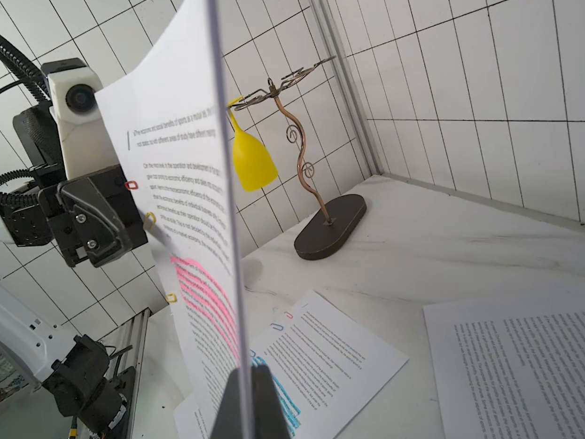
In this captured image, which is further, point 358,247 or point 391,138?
point 391,138

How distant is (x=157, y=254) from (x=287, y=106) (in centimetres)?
70.8

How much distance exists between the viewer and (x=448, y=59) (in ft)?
1.833

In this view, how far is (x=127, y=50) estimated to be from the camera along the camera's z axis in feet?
2.079

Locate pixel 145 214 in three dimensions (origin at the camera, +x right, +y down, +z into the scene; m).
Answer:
(-0.078, -0.002, 0.157)

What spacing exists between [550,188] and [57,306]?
1014 mm

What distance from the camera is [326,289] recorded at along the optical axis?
594 mm

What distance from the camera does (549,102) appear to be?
467 mm

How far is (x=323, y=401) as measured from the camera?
42.0 cm

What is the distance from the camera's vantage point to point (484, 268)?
0.493 m

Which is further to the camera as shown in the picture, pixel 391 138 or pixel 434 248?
pixel 391 138

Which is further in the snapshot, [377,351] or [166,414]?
[166,414]

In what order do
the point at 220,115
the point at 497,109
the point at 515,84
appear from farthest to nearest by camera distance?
the point at 497,109 → the point at 515,84 → the point at 220,115

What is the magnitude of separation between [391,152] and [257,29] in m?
0.441

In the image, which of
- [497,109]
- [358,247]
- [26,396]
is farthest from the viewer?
[26,396]

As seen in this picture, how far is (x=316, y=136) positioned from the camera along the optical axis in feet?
2.827

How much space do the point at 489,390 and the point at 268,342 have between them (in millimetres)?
303

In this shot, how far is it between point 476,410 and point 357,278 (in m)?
0.255

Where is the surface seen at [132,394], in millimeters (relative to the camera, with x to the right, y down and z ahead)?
(-298, 301, 562)

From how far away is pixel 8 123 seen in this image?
0.579 metres

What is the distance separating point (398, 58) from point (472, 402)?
559mm

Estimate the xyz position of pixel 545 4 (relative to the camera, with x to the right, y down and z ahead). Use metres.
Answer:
(0.296, -0.239, 0.408)

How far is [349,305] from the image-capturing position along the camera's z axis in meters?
0.536
